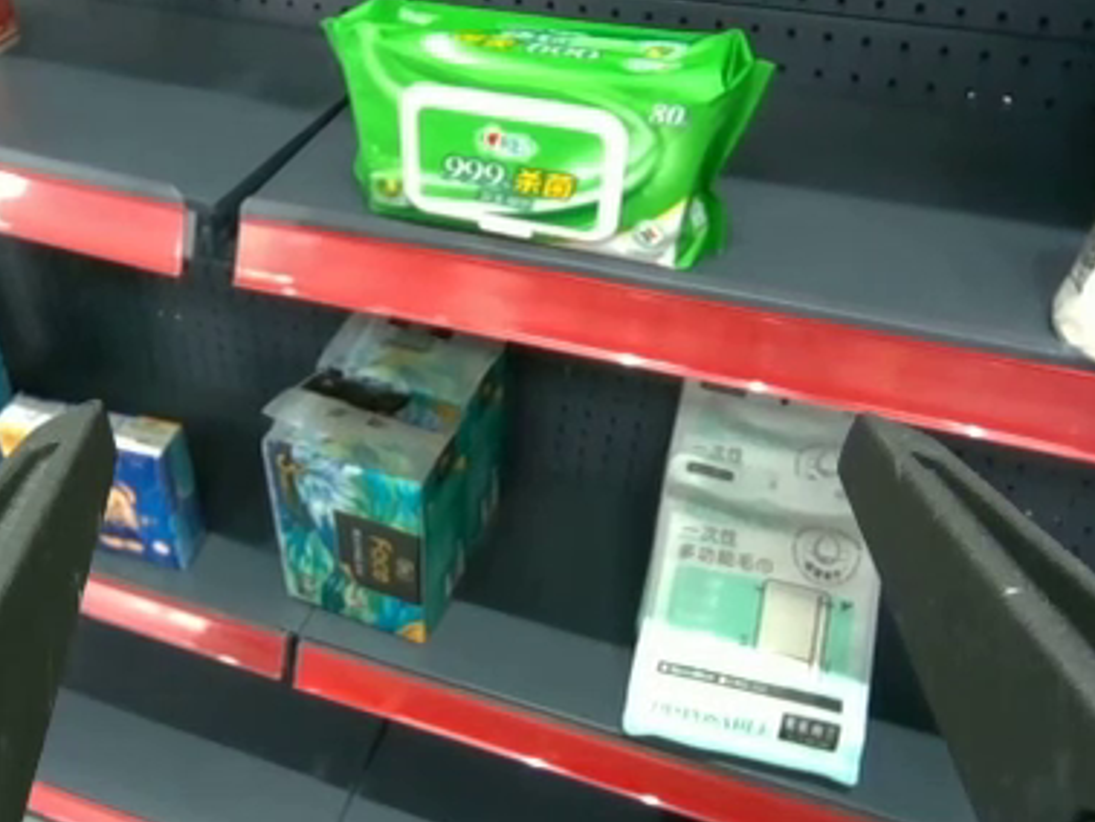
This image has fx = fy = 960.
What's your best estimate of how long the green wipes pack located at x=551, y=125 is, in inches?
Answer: 7.3 inches.
